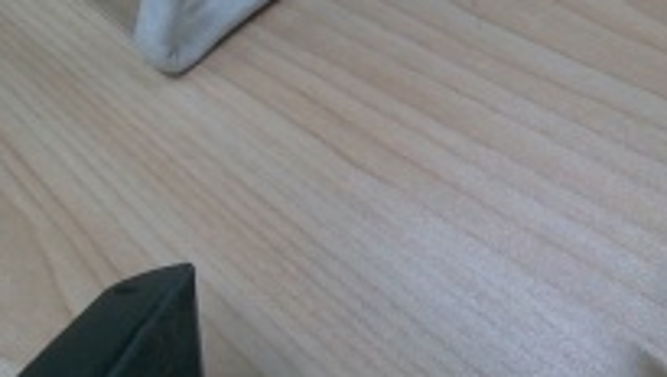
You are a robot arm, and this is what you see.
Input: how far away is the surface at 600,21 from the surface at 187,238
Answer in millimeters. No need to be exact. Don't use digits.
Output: Ninety-seven millimetres.
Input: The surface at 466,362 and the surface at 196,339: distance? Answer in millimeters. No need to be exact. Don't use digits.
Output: Forty-six millimetres.
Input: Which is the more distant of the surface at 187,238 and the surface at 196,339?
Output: The surface at 187,238.
